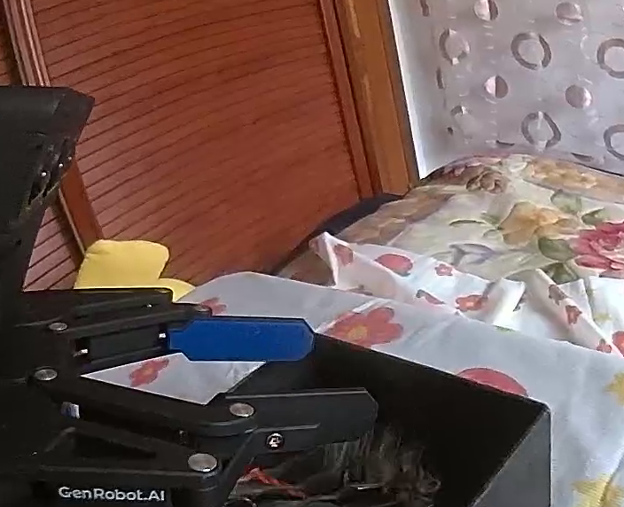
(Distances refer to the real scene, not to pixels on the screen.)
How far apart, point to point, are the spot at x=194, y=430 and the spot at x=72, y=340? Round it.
7cm
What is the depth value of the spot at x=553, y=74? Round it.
182cm
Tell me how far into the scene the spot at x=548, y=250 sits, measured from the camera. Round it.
93cm
